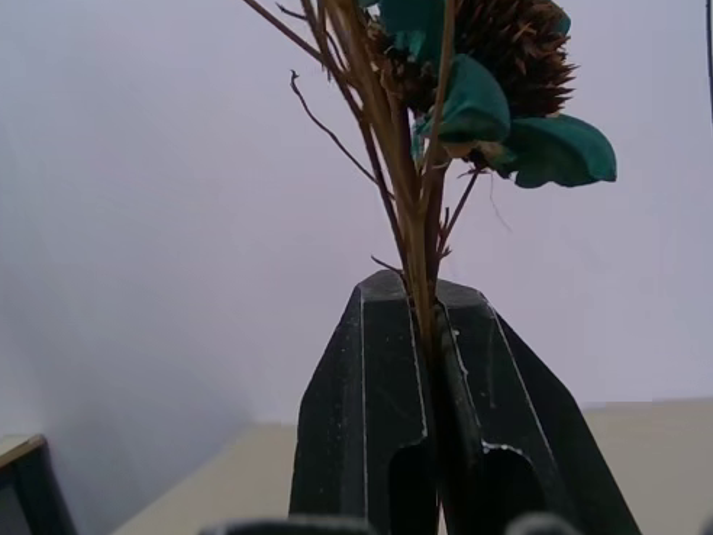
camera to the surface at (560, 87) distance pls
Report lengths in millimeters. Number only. 91
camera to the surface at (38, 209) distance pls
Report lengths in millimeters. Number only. 881
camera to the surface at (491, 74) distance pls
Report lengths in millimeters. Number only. 85
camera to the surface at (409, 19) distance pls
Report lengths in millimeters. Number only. 80
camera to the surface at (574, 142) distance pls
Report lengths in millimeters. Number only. 86
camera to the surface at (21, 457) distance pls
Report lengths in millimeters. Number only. 1010
